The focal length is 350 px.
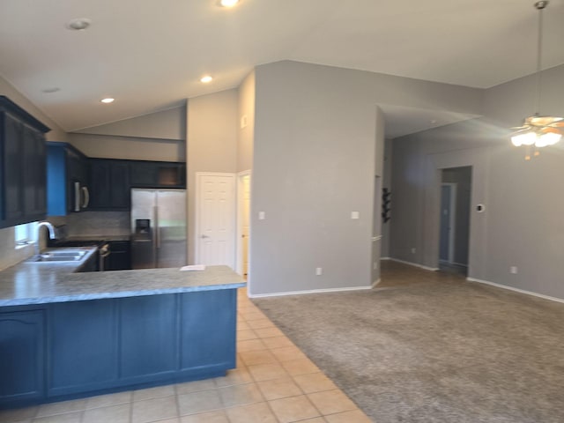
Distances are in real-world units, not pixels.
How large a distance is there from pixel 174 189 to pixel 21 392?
3.91m

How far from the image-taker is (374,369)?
3059 mm

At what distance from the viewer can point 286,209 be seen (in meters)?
5.28

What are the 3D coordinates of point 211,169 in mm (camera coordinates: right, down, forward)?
(-1266, -747, 6176)

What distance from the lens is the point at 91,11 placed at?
2.41 metres

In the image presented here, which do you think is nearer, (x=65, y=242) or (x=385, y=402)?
(x=385, y=402)

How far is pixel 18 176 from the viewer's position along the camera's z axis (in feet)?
8.86

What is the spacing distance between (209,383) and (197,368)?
15 cm

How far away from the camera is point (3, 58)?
2.88 meters

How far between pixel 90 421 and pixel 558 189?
646cm

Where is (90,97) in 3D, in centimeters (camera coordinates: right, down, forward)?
(-243, -145, 439)

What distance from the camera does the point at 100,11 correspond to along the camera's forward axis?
243 centimetres

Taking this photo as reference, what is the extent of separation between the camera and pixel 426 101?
6016 mm

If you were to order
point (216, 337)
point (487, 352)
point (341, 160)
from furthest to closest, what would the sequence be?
point (341, 160), point (487, 352), point (216, 337)

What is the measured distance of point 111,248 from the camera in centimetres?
577

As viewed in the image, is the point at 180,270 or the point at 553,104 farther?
the point at 553,104

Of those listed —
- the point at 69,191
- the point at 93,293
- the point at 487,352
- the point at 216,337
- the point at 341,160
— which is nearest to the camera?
the point at 93,293

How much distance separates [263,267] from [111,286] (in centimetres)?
285

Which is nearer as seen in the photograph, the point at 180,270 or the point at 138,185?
the point at 180,270

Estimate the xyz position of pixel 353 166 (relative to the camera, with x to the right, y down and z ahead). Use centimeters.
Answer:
(116, -72, 559)

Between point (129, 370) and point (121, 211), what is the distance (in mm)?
4293

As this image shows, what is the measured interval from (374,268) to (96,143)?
5501 mm

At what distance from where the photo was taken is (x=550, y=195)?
5367 mm
